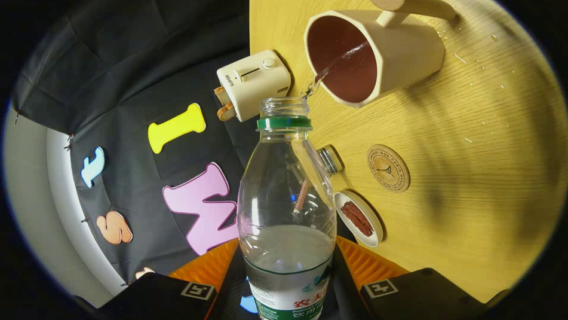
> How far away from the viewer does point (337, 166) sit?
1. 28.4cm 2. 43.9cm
2. 43.9cm
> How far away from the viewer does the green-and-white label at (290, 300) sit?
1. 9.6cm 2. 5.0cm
1. 9.6cm
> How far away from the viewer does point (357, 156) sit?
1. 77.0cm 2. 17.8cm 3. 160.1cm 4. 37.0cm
4. 37.0cm
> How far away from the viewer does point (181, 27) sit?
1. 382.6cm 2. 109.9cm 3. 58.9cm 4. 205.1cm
3. 58.9cm
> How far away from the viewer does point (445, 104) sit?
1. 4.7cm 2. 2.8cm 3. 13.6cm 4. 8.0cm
3. 13.6cm
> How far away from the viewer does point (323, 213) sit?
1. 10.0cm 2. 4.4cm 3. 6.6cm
1. 10.0cm
